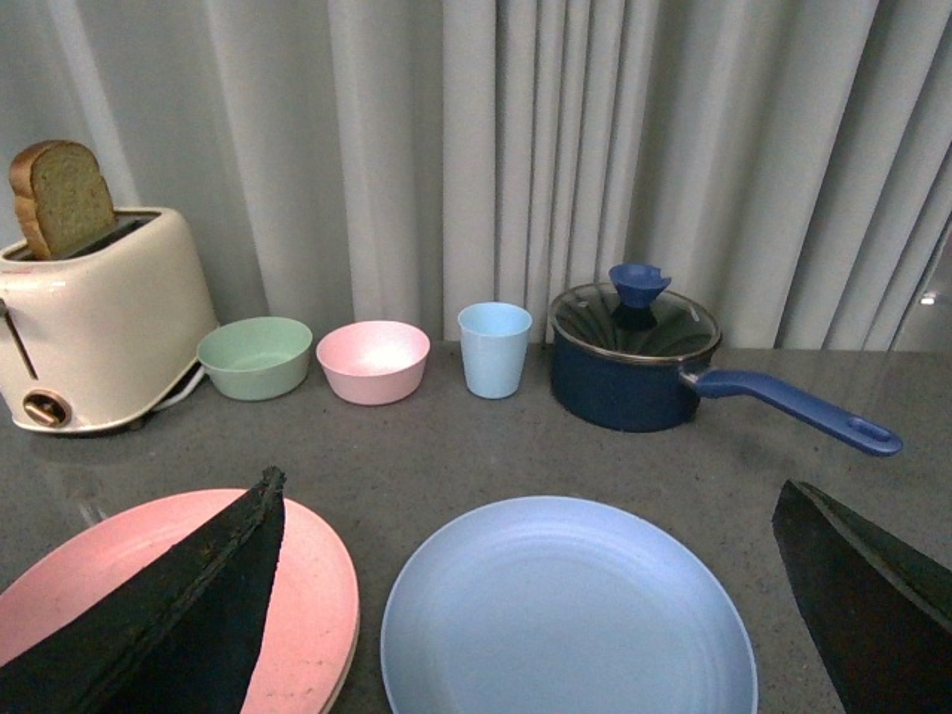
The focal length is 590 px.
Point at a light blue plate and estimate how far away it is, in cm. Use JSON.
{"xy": [540, 603], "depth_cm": 39.8}
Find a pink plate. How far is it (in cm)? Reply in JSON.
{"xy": [308, 643], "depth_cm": 35.9}
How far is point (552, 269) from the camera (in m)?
0.677
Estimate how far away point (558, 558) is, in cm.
42.9
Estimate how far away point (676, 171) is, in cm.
63.4
